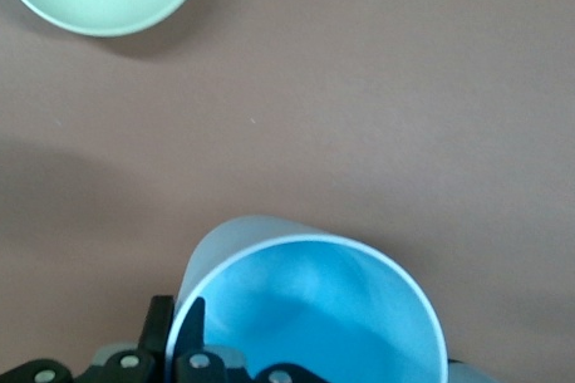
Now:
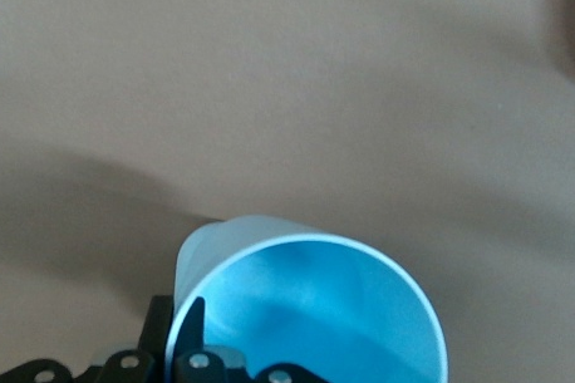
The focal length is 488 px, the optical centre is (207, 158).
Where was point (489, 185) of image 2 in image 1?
out of view
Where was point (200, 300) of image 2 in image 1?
on the gripper
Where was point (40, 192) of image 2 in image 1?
hidden
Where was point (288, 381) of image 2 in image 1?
on the gripper
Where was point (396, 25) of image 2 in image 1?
out of view
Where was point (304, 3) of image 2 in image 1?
[512, 194]
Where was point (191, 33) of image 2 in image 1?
[430, 225]
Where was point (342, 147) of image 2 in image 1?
[543, 297]
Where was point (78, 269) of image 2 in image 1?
out of view
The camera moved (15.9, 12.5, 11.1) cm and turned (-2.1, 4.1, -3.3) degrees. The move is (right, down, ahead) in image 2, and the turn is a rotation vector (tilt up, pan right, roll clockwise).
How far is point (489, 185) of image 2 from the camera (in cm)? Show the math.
In image 1: out of view, so can't triangulate
Depth by eye: about 34.5 cm
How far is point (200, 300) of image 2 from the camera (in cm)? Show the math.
In image 1: it moves with the camera, so can't triangulate
Depth by eye: about 15.6 cm
